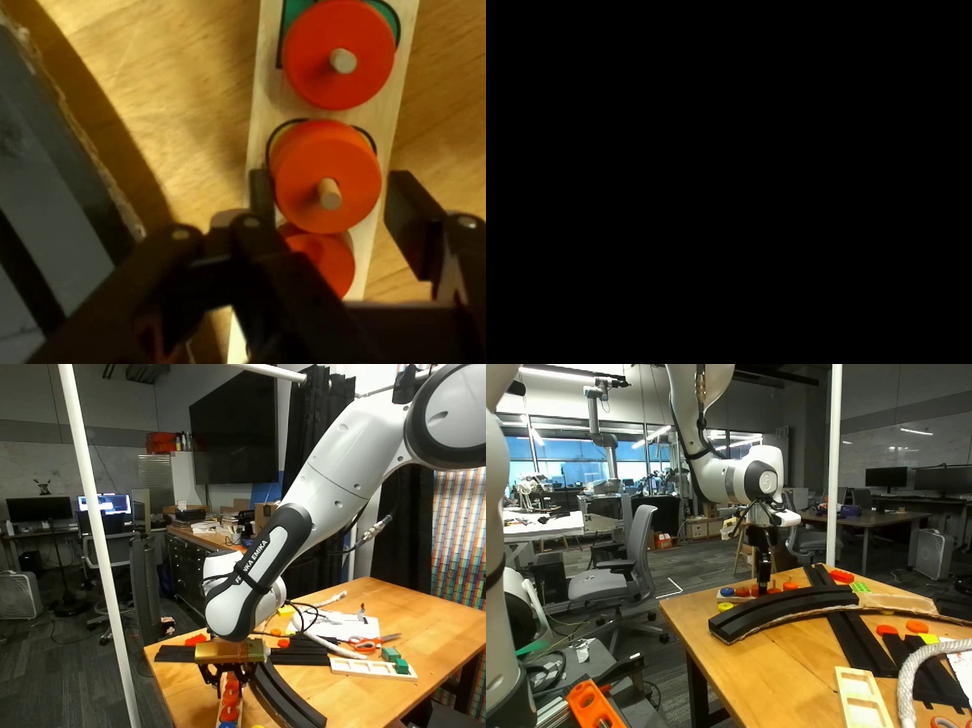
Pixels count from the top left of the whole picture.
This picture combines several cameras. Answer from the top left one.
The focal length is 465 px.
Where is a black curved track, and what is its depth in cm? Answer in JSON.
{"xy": [11, 117], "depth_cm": 14.1}
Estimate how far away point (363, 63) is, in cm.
15.3
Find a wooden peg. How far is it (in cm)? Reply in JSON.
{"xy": [329, 194], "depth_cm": 15.0}
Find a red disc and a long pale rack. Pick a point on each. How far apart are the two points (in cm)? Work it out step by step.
Red disc: pixel (316, 66), depth ≈ 15.4 cm
Long pale rack: pixel (268, 97), depth ≈ 16.8 cm
Gap across the image ≈ 1.7 cm
Depth gap = 16.8 - 15.4 = 1.4 cm
Distance = √(gap across the image² + depth gap²) = √(1.7² + 1.4²) = 2.2 cm
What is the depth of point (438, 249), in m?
0.128
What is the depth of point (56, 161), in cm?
14.5
